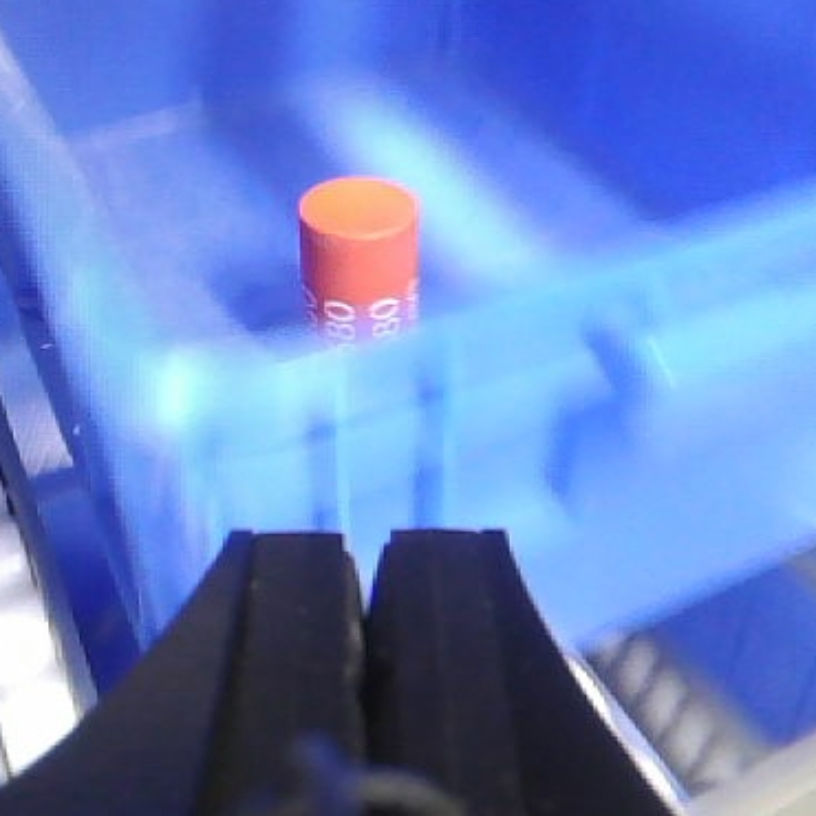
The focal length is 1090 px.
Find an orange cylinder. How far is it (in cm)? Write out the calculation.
Pixel: (358, 259)
Edges: (301, 256), (420, 256)
Size in pixels = 420 - 301 = 119 px
Physical size ~ 4.4 cm
Distance from the camera = focal length * physical size / size in pixels = 1090 * 4.4 / 119 = 40.3 cm
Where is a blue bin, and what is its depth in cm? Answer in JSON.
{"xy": [660, 100], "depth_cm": 50.3}
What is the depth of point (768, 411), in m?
0.29
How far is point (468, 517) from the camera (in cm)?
26.9
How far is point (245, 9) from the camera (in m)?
0.59
